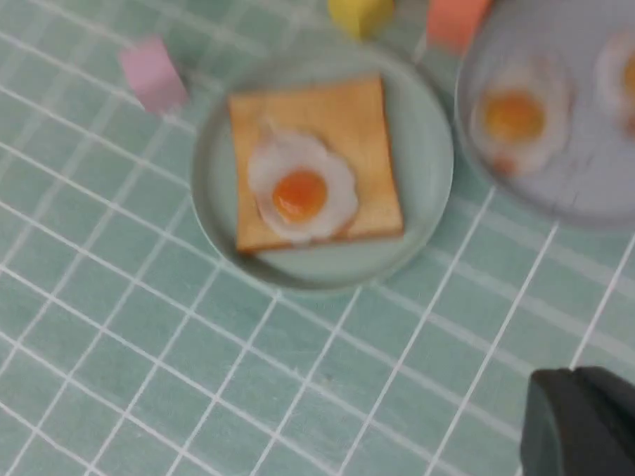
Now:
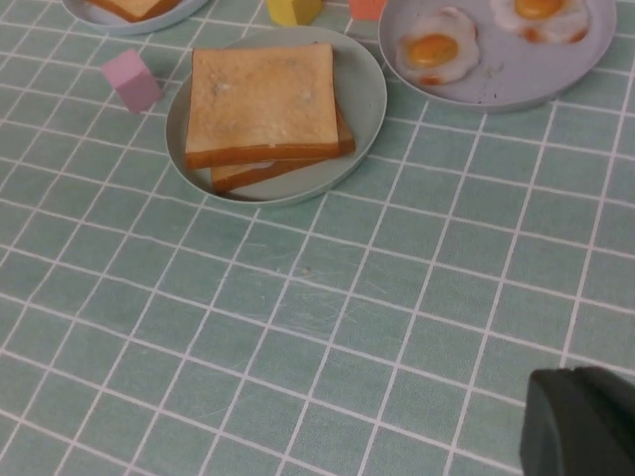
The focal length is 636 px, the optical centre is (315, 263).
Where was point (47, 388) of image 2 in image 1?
[32, 453]
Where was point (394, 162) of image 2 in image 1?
[445, 259]
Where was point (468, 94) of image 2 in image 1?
[545, 191]
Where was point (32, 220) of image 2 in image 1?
[27, 235]
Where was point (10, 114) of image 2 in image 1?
[7, 81]
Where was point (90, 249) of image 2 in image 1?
[90, 291]
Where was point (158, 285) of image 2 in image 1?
[163, 356]
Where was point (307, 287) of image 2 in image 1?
[324, 399]
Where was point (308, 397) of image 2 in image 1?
out of view
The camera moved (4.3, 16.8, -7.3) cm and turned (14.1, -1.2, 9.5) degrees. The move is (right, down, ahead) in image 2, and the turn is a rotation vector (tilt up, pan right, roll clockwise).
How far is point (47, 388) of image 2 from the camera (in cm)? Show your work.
In image 1: (32, 453)
Lens distortion: small
With the camera's turn undone = (32, 453) rotated by (-14.1, 1.2, -9.5) degrees = (67, 689)
Shift in y = 689 − 388 = 301 px
Pixels from centre = 689 − 263 = 426 px
Depth = (focal length × move down − pixels from centre × move ahead) / shift = (636 × 16.8 − 426 × (-7.3)) / 301 = (10684.8 − (-3109.8)) / 301 = 13794.6 / 301 = 45.8 cm
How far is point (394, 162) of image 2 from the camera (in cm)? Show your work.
In image 1: (445, 259)
Lens distortion: small
With the camera's turn undone = (445, 259) rotated by (-14.1, 1.2, -9.5) degrees = (473, 395)
Shift in y = 395 − 162 = 233 px
Pixels from centre = 395 − 263 = 132 px
Depth = (focal length × move down − pixels from centre × move ahead) / shift = (636 × 16.8 − 132 × (-7.3)) / 233 = (10684.8 − (-963.6)) / 233 = 11648.4 / 233 = 50.0 cm
